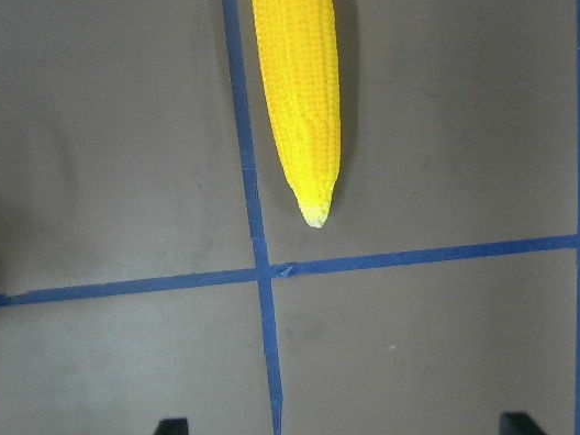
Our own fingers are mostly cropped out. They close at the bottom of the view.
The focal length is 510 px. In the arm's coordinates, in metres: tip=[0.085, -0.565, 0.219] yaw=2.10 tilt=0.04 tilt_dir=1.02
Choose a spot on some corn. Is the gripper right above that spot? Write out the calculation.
Corn: at (294, 17)
Spot straight below the gripper: (316, 282)
Error right in the picture ≈ -0.012 m
Error up in the picture ≈ 0.170 m
Picture right, in the arm's axes = (cos(yaw), sin(yaw)) = (cos(2.10), sin(2.10)) = (-0.505, 0.863)
Picture up, in the arm's axes = (-sin(yaw), cos(yaw)) = (-0.863, -0.505)
Move = error right * picture right + error up * picture up = -0.012 * (-0.505, 0.863) + 0.170 * (-0.863, -0.505) = (-0.141, -0.096) m
Target = tip + move = (0.085, -0.565) + (-0.141, -0.096) = (-0.056, -0.661) m
Distance to move = sqrt((-0.141)^2 + (-0.096)^2) = 0.171 m
Lined up (within 0.02 m)? 0.171 >= 0.02, so no
